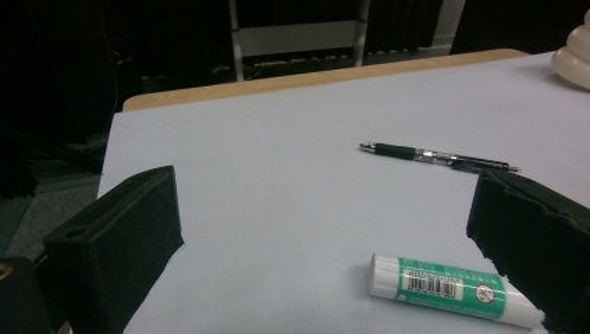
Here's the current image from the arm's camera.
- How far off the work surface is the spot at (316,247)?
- 0.0 centimeters
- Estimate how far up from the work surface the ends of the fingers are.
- 10.4 centimeters
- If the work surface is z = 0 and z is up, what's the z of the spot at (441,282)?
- 2.4 centimeters
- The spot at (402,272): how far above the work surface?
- 2.5 centimeters
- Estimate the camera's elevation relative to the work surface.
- 17.9 centimeters
